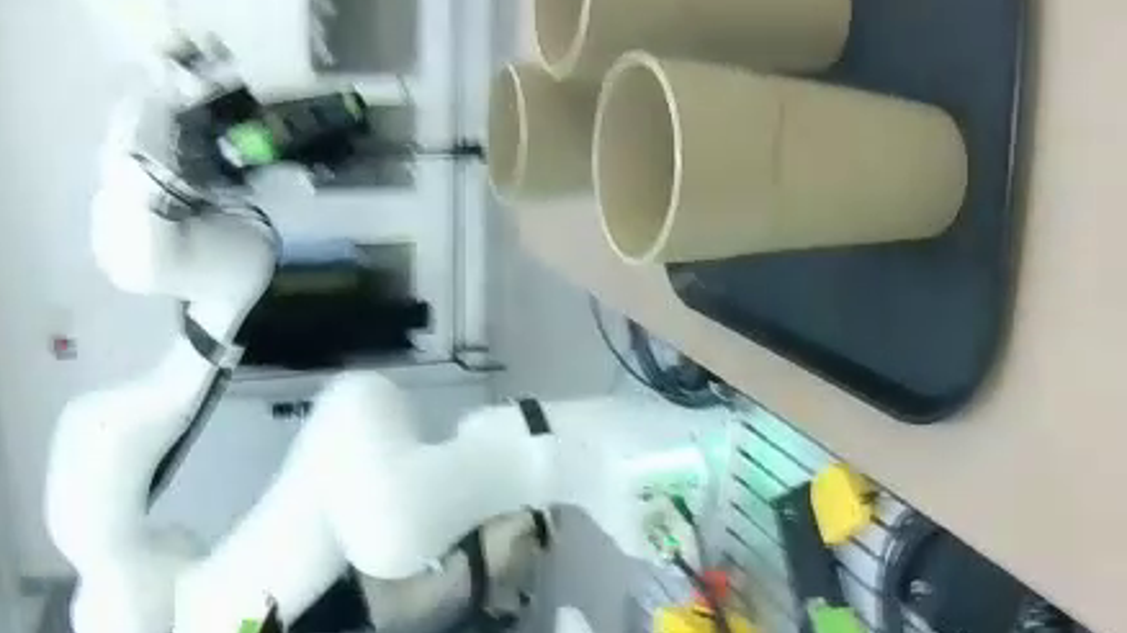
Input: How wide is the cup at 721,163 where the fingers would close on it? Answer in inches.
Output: 2.9 inches
